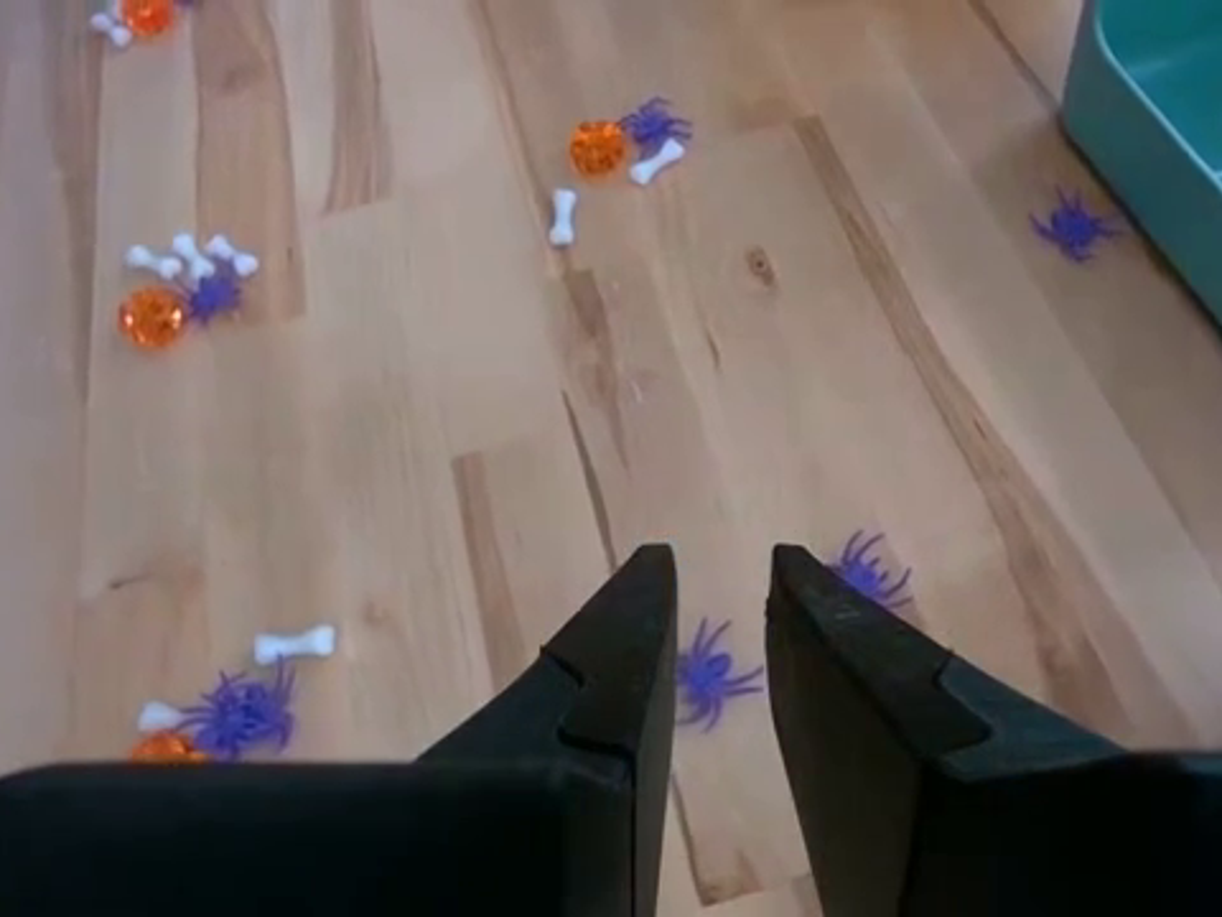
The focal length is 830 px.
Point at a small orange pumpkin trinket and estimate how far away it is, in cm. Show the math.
Location: (148, 314)
Edge pixels: (120, 317), (184, 317)
Span in pixels = 184 - 120 = 64 px
True span ≈ 2.6 cm
Distance = focal length · true span / span in pixels = 830 · 2.6 / 64 = 33.7 cm
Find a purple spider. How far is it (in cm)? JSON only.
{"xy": [709, 686], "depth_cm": 24.5}
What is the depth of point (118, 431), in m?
0.301
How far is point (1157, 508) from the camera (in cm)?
25.8
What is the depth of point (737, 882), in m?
0.222
